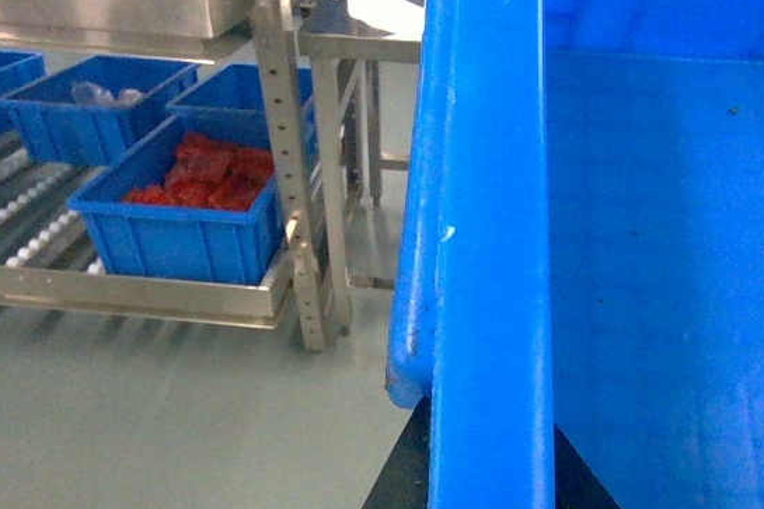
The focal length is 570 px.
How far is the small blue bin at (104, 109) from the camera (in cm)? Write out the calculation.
Real size ≈ 48.8 cm
Edge pixels: (24, 143), (195, 71)
Size in pixels = √((195 - 24)² + (143 - 71)²) = 186 px
Distance from the camera = focal length × real size / size in pixels = 570 × 48.8 / 186 = 149.5 cm
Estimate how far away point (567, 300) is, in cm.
24.8
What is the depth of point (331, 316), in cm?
138.5
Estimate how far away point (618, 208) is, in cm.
26.3
